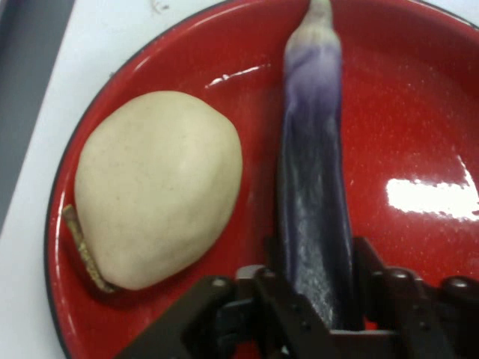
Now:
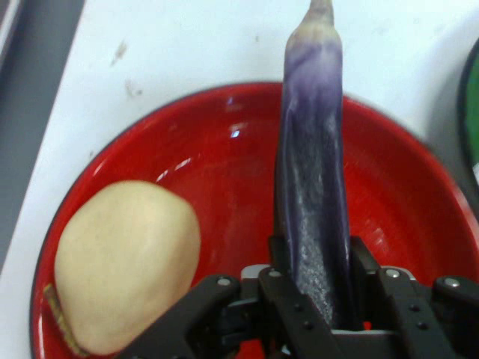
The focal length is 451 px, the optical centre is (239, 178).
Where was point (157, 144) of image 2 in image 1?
[189, 59]
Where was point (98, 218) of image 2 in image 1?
[127, 128]
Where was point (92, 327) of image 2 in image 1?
[120, 255]
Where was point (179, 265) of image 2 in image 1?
[221, 187]
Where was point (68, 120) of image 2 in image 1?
[84, 37]
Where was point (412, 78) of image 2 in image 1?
out of view
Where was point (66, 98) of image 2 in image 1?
[82, 13]
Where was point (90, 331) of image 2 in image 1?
[118, 260]
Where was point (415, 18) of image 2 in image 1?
out of view
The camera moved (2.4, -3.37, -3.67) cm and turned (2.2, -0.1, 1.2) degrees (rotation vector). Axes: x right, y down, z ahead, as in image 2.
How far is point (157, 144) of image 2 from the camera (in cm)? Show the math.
In image 1: (189, 59)
Lens distortion: small
Without the rotation = (189, 59) rotated by (-2.2, 0.1, -1.2) degrees = (188, 78)
Disparity in y = 78 - 144 = -66 px
Pixels from centre = 78 - 178 = -100 px
Depth = (focal length * move down - pixels from centre * move ahead) / disparity = (451 * (-3.37) - (-100) * (-3.67)) / (-66) = (-1519.87 - 367) / (-66) = -1886.87 / (-66) = 28.6 cm
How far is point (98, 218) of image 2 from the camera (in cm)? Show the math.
In image 1: (127, 128)
Lens distortion: small
Without the rotation = (127, 128) rotated by (-2.2, 0.1, -1.2) degrees = (127, 148)
Disparity in y = 148 - 218 = -70 px
Pixels from centre = 148 - 178 = -30 px
Depth = (focal length * move down - pixels from centre * move ahead) / disparity = (451 * (-3.37) - (-30) * (-3.67)) / (-70) = (-1519.87 - 110.1) / (-70) = -1629.97 / (-70) = 23.3 cm
